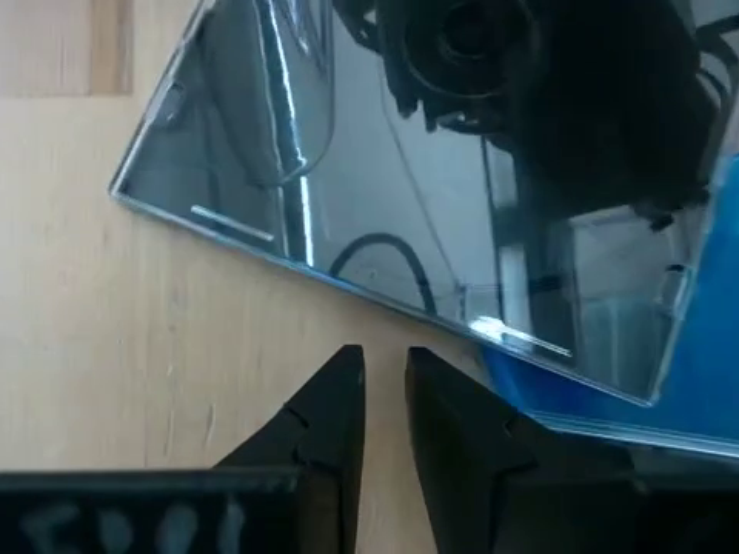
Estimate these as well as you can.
The distance from the camera to the spot at x=19, y=111 comes out to 122 mm.
Measured from the camera, the dark glossy jewel case @ x=464, y=183 is 119 mm away.
From the lens, the spot at x=624, y=242 is about 121 mm away.
By my estimate, the spot at x=40, y=117 is 123 mm from the camera.
